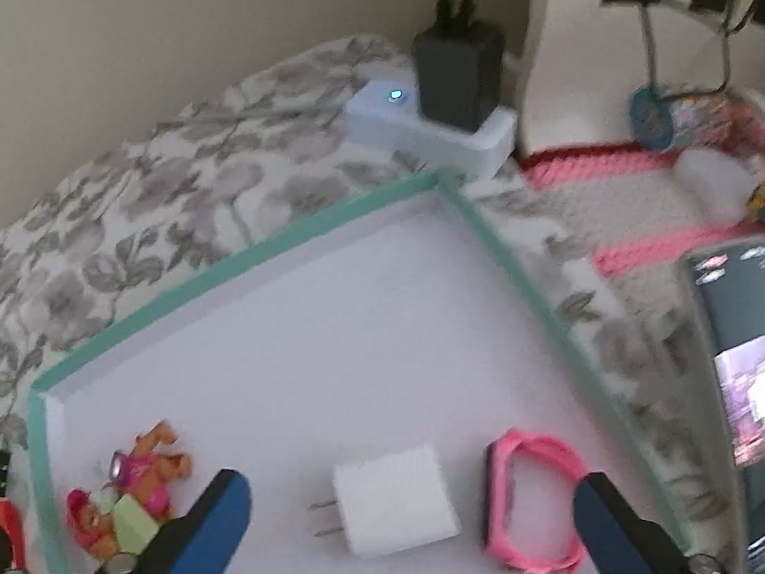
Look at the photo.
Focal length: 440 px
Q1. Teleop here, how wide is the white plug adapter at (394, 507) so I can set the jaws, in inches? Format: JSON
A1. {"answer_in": 1.7}

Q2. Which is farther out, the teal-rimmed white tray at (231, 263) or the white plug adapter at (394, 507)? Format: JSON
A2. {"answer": "teal-rimmed white tray"}

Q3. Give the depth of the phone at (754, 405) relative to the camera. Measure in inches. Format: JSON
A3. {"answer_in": 5.7}

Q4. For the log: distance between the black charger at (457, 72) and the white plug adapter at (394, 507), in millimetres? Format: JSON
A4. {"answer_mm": 221}

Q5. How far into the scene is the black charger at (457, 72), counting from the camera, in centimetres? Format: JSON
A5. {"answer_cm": 20.4}

